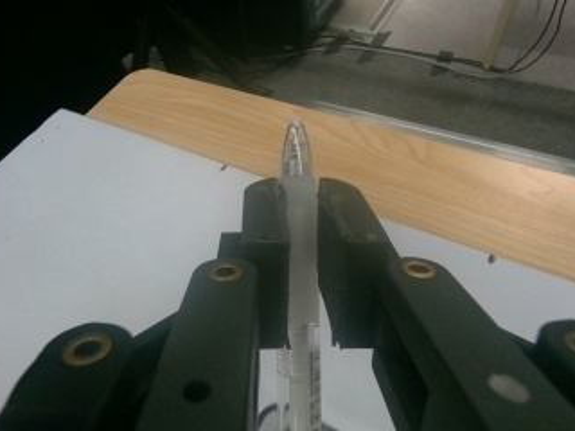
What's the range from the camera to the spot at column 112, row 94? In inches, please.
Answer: 16.3 in
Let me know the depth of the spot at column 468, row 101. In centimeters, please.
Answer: 127.0 cm
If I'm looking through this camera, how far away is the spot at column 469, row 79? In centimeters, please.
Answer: 132.7 cm
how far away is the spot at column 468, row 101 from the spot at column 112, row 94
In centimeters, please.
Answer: 117.3 cm
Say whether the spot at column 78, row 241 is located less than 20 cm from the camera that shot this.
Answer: No
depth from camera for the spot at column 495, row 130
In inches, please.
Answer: 47.0 in
